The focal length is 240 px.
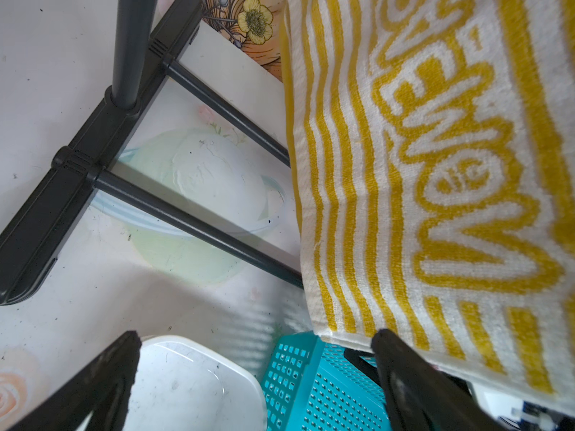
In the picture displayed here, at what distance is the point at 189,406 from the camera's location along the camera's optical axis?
0.255 m

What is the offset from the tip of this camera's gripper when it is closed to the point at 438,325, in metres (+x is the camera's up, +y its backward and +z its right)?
(-0.013, -0.061, 0.100)

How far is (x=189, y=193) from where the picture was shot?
0.964 ft

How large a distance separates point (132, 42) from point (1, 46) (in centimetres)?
16.9

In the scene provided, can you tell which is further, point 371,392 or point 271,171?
point 371,392

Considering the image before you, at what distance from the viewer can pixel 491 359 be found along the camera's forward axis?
144mm

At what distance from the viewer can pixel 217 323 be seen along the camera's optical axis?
0.957 feet

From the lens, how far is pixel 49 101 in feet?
0.712

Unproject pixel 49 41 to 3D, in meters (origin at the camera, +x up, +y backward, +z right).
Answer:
(0.173, -0.224, -0.252)

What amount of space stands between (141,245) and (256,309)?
0.166 m

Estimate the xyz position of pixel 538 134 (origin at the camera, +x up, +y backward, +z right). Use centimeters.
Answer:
(3.5, -12.5, 11.5)

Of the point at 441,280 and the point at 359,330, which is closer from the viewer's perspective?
the point at 441,280

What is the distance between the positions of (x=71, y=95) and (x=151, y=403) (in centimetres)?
31.0

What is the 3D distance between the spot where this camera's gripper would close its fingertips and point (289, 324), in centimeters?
28.3

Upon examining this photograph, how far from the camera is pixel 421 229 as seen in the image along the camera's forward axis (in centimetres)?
16.2

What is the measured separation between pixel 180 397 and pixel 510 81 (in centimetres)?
35.1

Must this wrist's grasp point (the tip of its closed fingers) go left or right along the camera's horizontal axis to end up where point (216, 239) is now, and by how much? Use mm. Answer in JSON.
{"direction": "left", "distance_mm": 73}

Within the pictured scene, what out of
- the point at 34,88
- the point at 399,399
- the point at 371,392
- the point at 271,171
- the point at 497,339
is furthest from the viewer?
the point at 371,392

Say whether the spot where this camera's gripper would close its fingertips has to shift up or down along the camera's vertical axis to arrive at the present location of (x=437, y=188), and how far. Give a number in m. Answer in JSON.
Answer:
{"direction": "up", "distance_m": 0.064}

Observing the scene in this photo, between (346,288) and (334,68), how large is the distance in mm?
161

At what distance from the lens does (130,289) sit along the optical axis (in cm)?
23.8

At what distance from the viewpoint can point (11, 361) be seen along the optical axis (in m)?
0.176

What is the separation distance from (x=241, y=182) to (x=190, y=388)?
24.3 centimetres

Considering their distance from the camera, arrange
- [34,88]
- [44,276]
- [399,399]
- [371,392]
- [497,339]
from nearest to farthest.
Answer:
1. [399,399]
2. [497,339]
3. [44,276]
4. [34,88]
5. [371,392]

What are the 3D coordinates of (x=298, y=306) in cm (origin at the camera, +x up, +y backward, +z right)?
(-13.0, -37.7, 1.5)

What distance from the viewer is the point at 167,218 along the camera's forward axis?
9.73 inches

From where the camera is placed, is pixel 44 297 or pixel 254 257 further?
pixel 254 257
